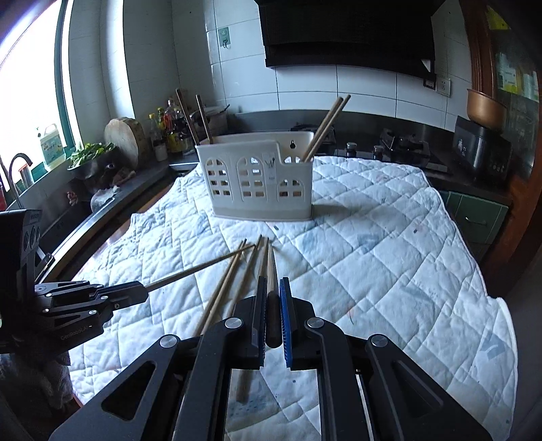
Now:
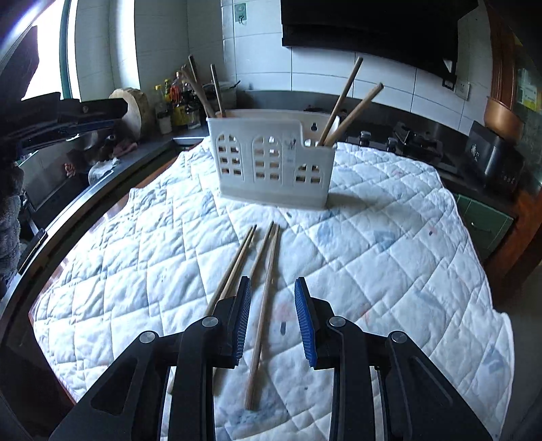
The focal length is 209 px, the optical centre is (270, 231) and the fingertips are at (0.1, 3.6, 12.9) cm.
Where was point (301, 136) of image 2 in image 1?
[279, 155]
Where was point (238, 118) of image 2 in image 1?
[223, 144]
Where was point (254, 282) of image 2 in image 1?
[244, 288]
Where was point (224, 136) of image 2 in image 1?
[211, 161]
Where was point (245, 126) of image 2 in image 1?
[229, 150]
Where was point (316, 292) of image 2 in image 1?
[301, 293]
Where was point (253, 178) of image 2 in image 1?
[241, 197]
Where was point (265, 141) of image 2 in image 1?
[248, 163]
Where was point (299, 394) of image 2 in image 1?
[288, 386]
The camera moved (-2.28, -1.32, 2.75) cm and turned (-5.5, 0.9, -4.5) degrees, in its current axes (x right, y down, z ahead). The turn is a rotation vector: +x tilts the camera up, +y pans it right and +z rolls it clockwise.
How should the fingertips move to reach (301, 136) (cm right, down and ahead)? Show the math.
In image 1: (279, 155)
Lens distortion: too large to triangulate
Estimated depth ≈ 25.4 cm
Right of the camera ≈ 4.1 cm
Down from the camera ≈ -12.5 cm
Offset = (right, down, depth) - fingertips = (4.1, -12.5, 25.4) - (0.1, 3.6, 12.9) = (4.0, -16.1, 12.5) cm
Would closing now pinch that exact spot? no
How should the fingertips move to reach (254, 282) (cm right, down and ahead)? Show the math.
In image 1: (244, 288)
Lens distortion: too large to triangulate
Estimated depth ≈ 23.8 cm
Right of the camera = (x - centre x) × depth / focal length = (254 - 270) × 23.8 / 209 = -1.8 cm
Down from the camera = (y - centre y) × depth / focal length = (282 - 231) × 23.8 / 209 = 5.8 cm
Offset = (right, down, depth) - fingertips = (-1.8, 5.8, 23.8) - (0.1, 3.6, 12.9) = (-1.9, 2.2, 10.9) cm
Would closing now pinch that exact spot? no
